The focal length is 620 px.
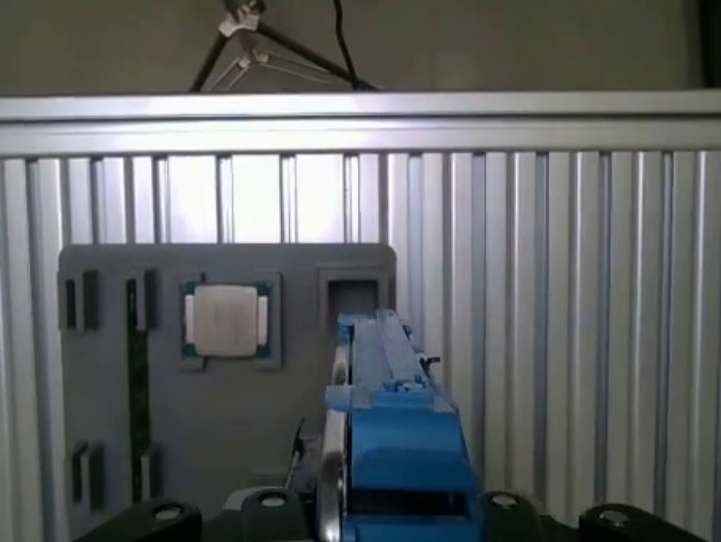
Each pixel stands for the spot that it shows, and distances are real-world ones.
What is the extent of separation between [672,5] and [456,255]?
42.99 inches

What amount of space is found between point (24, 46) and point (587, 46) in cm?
107.0

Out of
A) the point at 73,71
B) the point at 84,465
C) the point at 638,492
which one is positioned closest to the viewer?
the point at 84,465

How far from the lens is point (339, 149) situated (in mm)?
382

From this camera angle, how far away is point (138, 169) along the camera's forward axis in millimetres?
375

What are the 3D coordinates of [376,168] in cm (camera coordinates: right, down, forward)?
(0.9, -6.4, 38.5)

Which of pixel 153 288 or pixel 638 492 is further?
pixel 638 492

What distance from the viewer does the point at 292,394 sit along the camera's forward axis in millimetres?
382

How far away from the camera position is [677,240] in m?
0.402

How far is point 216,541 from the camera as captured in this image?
0.098 metres

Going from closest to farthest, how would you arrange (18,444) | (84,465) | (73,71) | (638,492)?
(84,465) → (18,444) → (638,492) → (73,71)

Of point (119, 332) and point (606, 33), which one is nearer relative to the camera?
point (119, 332)

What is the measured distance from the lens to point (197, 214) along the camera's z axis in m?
0.379

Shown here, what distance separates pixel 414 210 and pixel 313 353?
108 millimetres

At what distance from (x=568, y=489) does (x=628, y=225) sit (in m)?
0.174

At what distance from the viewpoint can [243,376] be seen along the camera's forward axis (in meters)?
0.379

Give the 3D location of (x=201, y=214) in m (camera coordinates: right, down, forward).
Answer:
(-0.099, -0.035, 0.379)

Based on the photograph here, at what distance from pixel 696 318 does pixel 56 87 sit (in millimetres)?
1138

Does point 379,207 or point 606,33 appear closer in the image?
point 379,207

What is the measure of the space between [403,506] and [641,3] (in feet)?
4.381

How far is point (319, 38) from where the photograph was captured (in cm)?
115.3

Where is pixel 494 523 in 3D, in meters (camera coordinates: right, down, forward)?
(0.022, 0.041, 0.101)

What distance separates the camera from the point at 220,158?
0.380 meters
